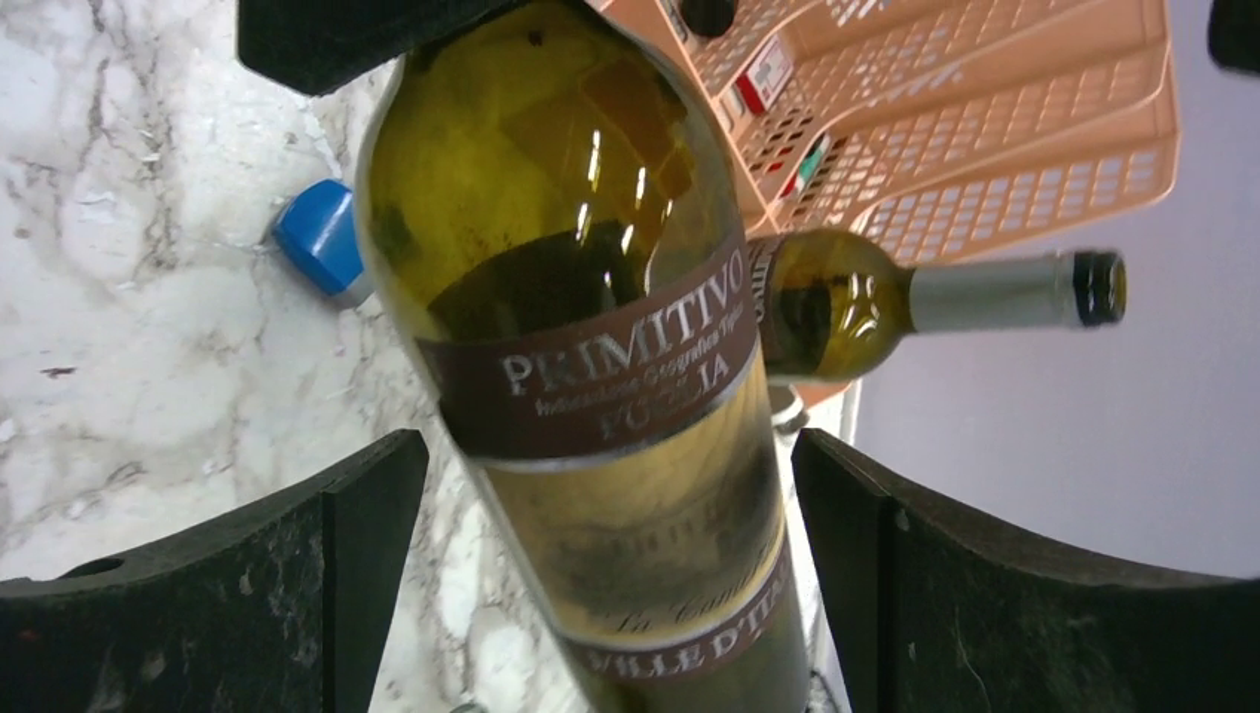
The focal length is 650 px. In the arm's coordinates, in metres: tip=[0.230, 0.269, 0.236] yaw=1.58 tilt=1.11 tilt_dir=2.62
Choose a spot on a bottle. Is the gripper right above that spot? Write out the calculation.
Bottle: pixel (553, 248)
Going straight down, the gripper lands at: (611, 442)
Gap right in the image ≈ -0.041 m
Gap up in the image ≈ 0.035 m
Image right, in the arm's axes = (cos(yaw), sin(yaw)) = (cos(1.58), sin(1.58)) = (-0.009, 1.000)
Image up, in the arm's axes = (-sin(yaw), cos(yaw)) = (-1.000, -0.009)
Move = gap right × image right + gap up × image up = -0.041 × (-0.009, 1.000) + 0.035 × (-1.000, -0.009) = (-0.035, -0.041) m
New position = tip + move = (0.230, 0.269) + (-0.035, -0.041) = (0.195, 0.228) m
Distance to move = √((-0.035)² + (-0.041)²) = 0.054 m
Lined up (within 0.02 m)? 0.054 ≥ 0.02, so no
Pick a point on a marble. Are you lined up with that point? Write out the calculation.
Marble: pixel (195, 385)
Going straight down, the gripper lands at: (611, 442)
Gap right in the image ≈ -0.039 m
Gap up in the image ≈ 0.011 m
Image right, in the arm's axes = (cos(yaw), sin(yaw)) = (cos(1.58), sin(1.58)) = (-0.009, 1.000)
Image up, in the arm's axes = (-sin(yaw), cos(yaw)) = (-1.000, -0.009)
Move = gap right × image right + gap up × image up = -0.039 × (-0.009, 1.000) + 0.011 × (-1.000, -0.009) = (-0.011, -0.039) m
New position = tip + move = (0.230, 0.269) + (-0.011, -0.039) = (0.219, 0.230) m
Distance to move = √((-0.011)² + (-0.039)²) = 0.041 m
Lined up (within 0.02 m)? 0.041 ≥ 0.02, so no
